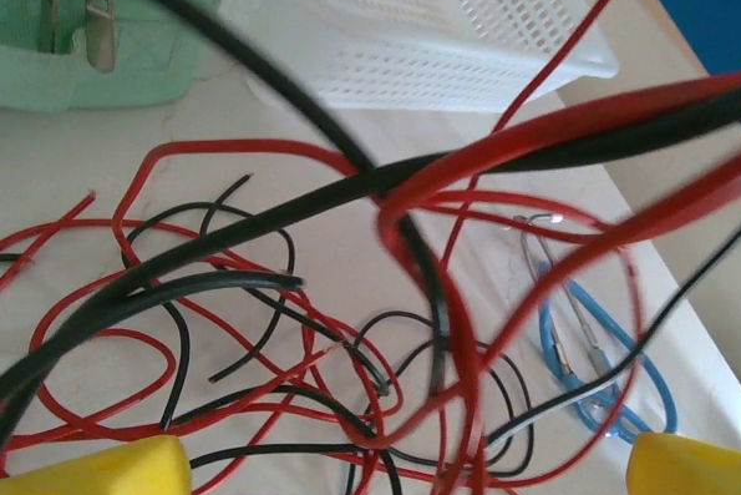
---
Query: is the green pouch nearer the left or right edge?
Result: left
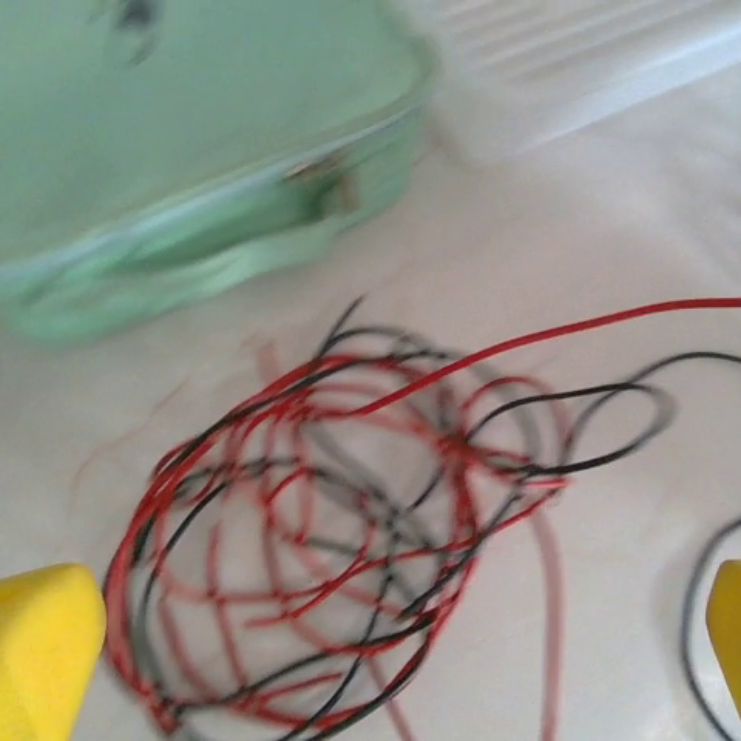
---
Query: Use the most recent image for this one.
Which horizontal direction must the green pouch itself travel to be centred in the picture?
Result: right
